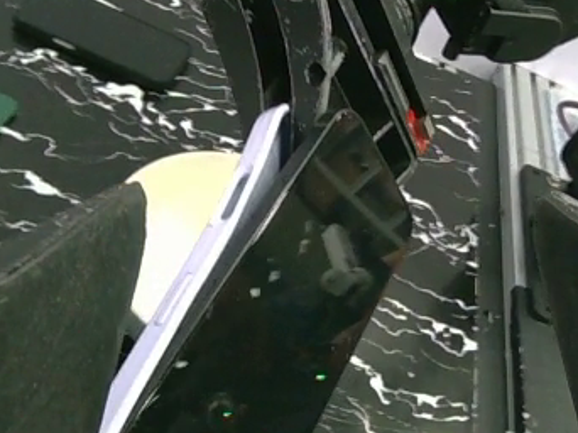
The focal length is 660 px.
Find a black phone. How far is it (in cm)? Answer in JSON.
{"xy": [120, 48], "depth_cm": 59.9}
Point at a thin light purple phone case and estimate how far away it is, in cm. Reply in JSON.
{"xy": [259, 159], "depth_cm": 22.7}
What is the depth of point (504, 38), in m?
0.350
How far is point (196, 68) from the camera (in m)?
0.637
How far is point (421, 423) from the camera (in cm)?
45.8
